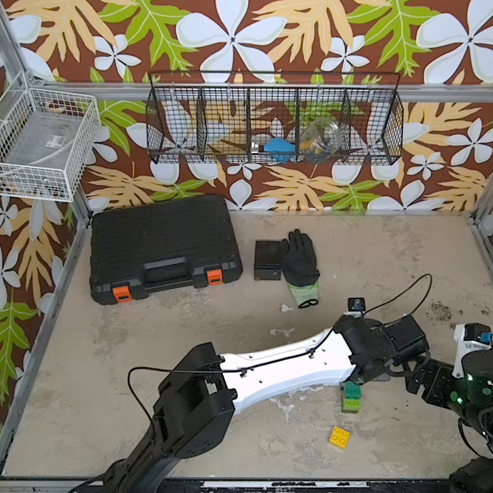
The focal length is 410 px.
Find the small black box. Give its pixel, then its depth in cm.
(269, 257), 109.3 cm
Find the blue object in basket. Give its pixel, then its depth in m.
(282, 151), 0.954 m
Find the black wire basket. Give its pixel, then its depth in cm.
(201, 118), 98.5 cm
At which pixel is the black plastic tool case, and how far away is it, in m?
(169, 244), 1.085 m
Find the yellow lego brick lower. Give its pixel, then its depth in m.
(340, 438), 0.819 m
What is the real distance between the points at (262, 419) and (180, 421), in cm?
40.0
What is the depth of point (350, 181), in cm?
118.4
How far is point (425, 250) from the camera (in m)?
1.15
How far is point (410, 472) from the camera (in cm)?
79.8
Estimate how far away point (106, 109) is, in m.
1.00
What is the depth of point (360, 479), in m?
0.79
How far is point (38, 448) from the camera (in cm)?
82.4
